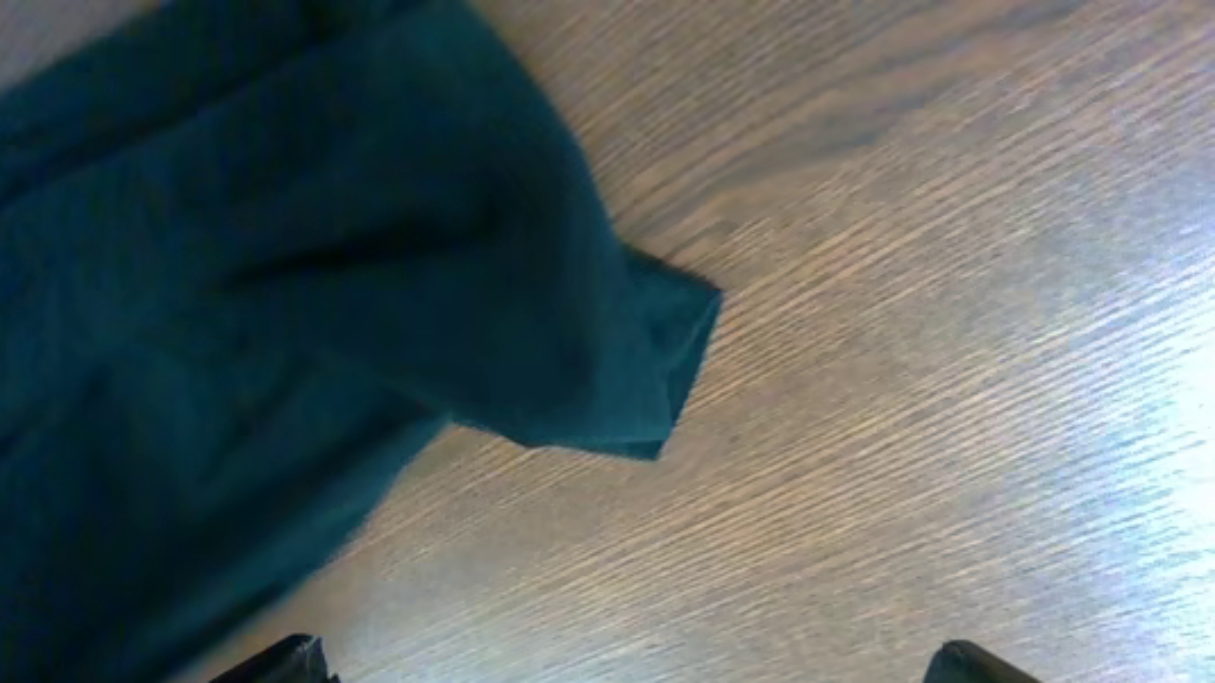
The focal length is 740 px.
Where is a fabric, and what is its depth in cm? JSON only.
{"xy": [266, 257], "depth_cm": 24.9}
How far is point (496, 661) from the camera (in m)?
0.276
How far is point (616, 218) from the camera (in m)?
0.219
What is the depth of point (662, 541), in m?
0.243
